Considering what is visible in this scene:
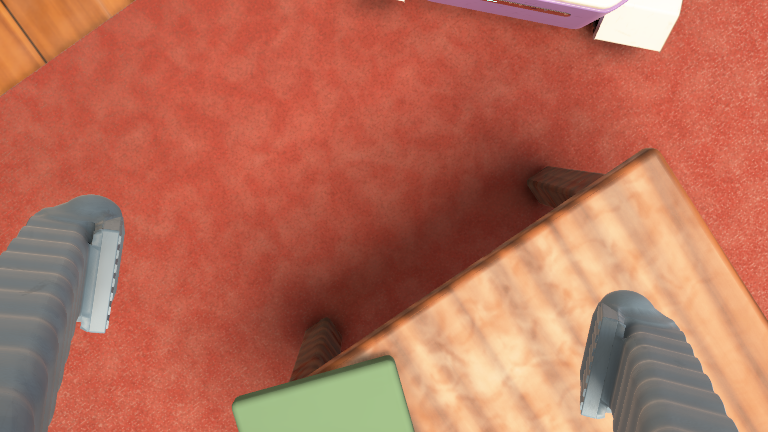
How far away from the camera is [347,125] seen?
1.193 metres

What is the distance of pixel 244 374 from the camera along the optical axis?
123.2 centimetres

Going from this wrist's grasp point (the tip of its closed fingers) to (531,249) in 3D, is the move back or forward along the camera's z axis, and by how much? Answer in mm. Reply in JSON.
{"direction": "forward", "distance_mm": 480}

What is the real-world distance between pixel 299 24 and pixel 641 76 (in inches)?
22.32

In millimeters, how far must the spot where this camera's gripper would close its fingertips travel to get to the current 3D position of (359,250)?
915

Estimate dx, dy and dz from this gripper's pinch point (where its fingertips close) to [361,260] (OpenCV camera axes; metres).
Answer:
(-0.027, 0.040, 0.916)

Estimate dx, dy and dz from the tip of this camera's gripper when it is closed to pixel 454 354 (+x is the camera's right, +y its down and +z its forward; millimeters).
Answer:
(88, 117, 490)

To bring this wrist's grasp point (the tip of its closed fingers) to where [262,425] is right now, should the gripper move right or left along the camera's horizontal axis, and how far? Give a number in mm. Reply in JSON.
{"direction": "left", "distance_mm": 117}

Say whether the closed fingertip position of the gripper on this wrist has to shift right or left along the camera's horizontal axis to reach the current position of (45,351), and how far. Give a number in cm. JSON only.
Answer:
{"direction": "left", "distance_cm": 5.7}

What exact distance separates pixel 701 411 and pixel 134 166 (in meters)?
1.132

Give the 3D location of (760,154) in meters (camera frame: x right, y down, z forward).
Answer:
(0.629, -0.103, 1.213)

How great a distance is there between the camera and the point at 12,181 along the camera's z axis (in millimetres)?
1190

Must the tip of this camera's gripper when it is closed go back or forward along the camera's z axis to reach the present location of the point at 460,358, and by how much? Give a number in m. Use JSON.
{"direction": "forward", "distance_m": 0.490}

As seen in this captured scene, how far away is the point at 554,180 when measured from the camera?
106.7 cm

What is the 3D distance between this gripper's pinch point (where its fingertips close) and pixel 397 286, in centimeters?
92.6

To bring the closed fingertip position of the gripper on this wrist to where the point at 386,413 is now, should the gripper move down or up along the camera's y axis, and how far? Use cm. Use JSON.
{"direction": "down", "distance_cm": 17.4}

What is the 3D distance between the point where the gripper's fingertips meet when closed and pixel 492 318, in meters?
0.509

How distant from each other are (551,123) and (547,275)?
1.575ft

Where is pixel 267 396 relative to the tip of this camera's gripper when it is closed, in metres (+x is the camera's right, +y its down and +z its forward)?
(-0.111, 0.156, 0.463)

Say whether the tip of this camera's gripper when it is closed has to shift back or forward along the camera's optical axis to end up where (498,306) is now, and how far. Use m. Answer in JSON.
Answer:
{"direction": "forward", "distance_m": 0.485}
